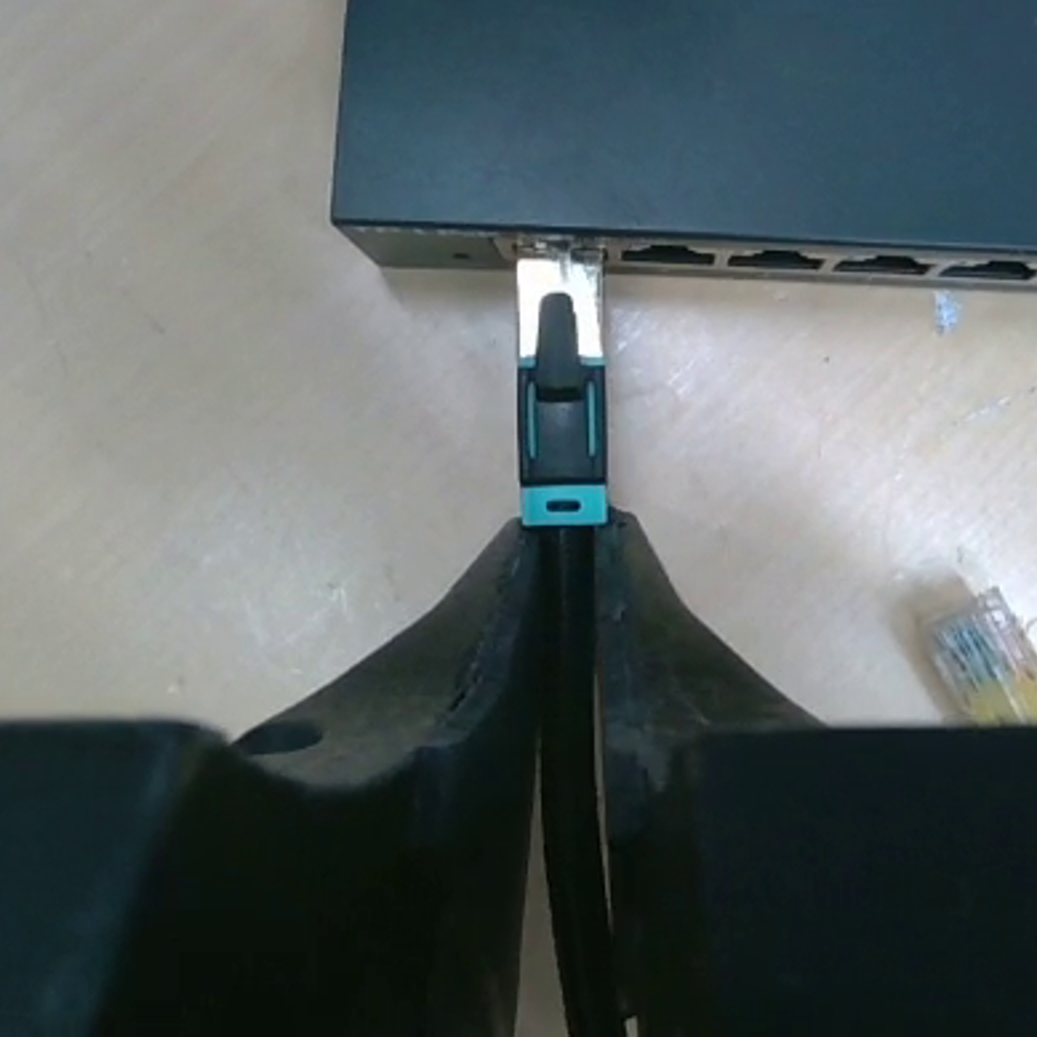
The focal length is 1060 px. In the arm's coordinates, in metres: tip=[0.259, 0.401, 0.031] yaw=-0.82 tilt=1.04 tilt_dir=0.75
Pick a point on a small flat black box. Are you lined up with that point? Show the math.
Small flat black box: pixel (899, 11)
Where the gripper would land, going straight down: (573, 540)
Gap right in the image ≈ 0.042 m
Gap up in the image ≈ 0.063 m
Image right, in the arm's axes = (cos(yaw), sin(yaw)) = (cos(-0.82), sin(-0.82)) = (0.682, -0.731)
Image up, in the arm's axes = (-sin(yaw), cos(yaw)) = (0.731, 0.682)
Move = gap right × image right + gap up × image up = 0.042 × (0.682, -0.731) + 0.063 × (0.731, 0.682) = (0.075, 0.012) m
Target = tip + move = (0.259, 0.401) + (0.075, 0.012) = (0.334, 0.413) m
Length of the move = √(0.075² + 0.012²) = 0.076 m
Lined up (within 0.02 m)? 0.076 ≥ 0.02, so no
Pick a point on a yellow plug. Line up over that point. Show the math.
Yellow plug: pixel (985, 657)
Where the gripper would land, going straight down: (573, 540)
Gap right in the image ≈ 0.056 m
Gap up in the image ≈ -0.016 m
Image right, in the arm's axes = (cos(yaw), sin(yaw)) = (cos(-0.82), sin(-0.82)) = (0.682, -0.731)
Image up, in the arm's axes = (-sin(yaw), cos(yaw)) = (0.731, 0.682)
Move = gap right × image right + gap up × image up = 0.056 × (0.682, -0.731) + (-0.016) × (0.731, 0.682) = (0.026, -0.052) m
Target = tip + move = (0.259, 0.401) + (0.026, -0.052) = (0.285, 0.349) m
Length of the move = √(0.026² + (-0.052)²) = 0.058 m
Already lined up (within 0.02 m)? 0.058 ≥ 0.02, so no
